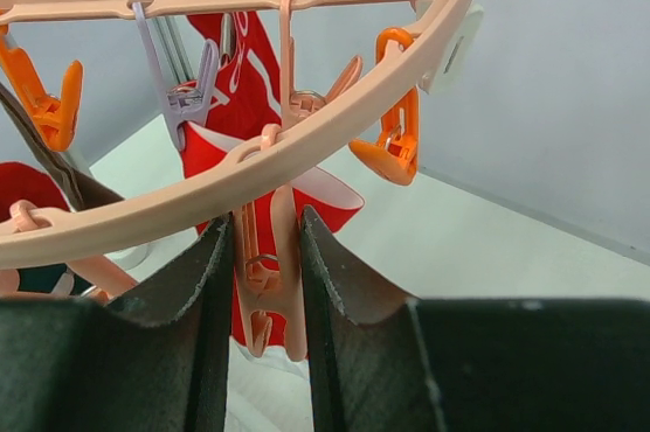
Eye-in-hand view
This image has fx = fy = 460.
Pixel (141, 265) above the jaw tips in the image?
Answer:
no
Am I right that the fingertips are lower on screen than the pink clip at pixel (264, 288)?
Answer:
no
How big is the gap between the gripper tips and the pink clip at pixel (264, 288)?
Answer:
about 2.3 cm
